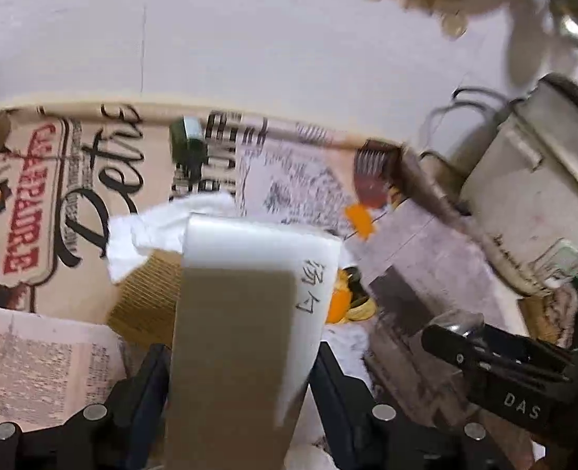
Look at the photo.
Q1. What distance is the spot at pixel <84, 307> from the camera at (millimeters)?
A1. About 209 mm.

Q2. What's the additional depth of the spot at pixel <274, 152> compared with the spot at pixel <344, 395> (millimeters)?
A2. About 334 mm.

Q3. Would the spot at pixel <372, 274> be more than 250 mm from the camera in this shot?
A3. Yes.

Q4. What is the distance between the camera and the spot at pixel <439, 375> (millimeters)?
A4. About 268 mm.

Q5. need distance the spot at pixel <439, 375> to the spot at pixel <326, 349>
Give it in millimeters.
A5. About 232 mm.

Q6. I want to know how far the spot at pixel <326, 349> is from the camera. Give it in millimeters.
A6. About 106 mm.

